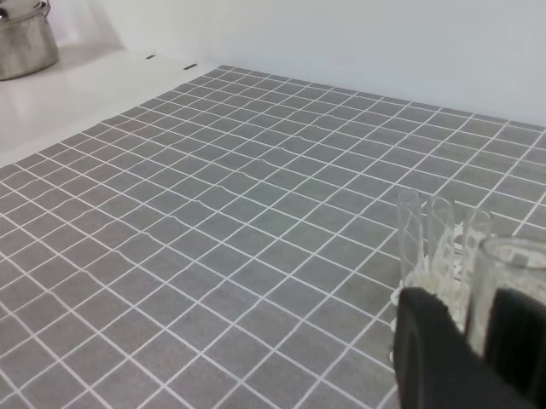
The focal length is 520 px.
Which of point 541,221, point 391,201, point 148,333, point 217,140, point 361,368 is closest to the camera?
point 361,368

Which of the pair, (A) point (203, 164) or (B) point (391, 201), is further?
(A) point (203, 164)

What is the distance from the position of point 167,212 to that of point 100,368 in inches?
8.94

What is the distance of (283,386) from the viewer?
0.39 m

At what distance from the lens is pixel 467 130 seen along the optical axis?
0.69 m

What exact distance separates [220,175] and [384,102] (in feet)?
0.97

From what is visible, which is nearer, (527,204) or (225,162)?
(527,204)

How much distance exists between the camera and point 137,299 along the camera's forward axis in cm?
49.0

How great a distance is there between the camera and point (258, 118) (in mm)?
802

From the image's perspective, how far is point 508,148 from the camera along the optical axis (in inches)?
25.04

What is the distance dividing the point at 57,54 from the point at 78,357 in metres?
0.99

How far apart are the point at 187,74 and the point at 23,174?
0.41 metres

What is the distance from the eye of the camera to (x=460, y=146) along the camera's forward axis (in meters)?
0.65

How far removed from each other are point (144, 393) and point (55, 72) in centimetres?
93.7

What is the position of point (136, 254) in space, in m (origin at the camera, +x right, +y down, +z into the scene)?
(-0.134, 0.038, 0.549)

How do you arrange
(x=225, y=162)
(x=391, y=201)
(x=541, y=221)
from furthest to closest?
(x=225, y=162)
(x=391, y=201)
(x=541, y=221)

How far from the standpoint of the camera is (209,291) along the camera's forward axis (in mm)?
487

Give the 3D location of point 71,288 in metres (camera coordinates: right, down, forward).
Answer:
(-0.190, 0.069, 0.515)

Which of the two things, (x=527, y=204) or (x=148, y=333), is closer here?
(x=148, y=333)

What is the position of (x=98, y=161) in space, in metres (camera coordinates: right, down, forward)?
(-0.236, -0.082, 0.745)

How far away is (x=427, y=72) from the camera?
2.456ft

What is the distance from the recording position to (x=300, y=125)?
2.504 feet

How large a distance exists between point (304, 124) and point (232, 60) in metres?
0.33
